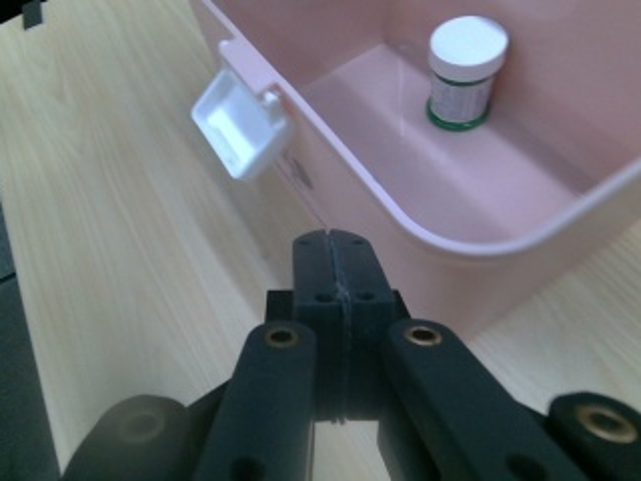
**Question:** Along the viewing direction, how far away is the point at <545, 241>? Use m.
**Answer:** 0.107 m

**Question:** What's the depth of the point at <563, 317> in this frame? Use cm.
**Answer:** 22.7 cm

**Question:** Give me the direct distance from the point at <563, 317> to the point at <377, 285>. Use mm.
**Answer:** 185 mm

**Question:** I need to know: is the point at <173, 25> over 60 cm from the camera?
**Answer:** no

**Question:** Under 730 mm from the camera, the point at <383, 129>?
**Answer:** yes

